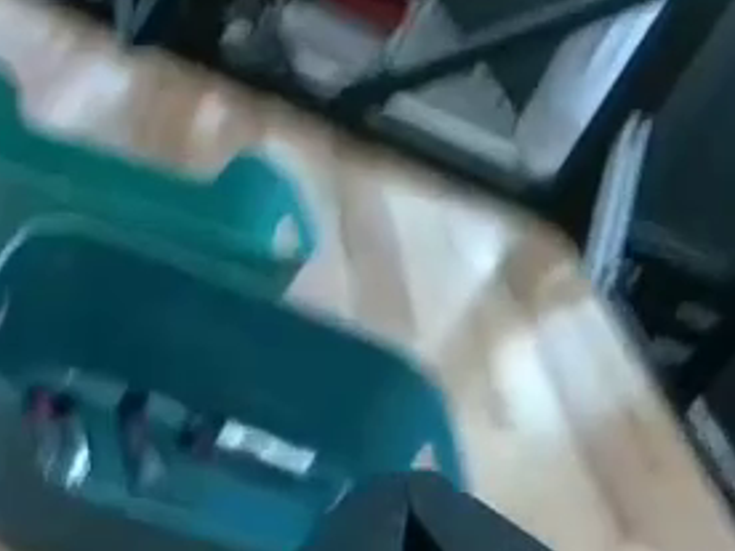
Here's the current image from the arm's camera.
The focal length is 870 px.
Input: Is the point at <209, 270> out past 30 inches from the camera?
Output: No.
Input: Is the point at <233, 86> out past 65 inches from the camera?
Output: No.
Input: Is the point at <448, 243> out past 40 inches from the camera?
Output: No.
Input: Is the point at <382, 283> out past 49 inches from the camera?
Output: No.
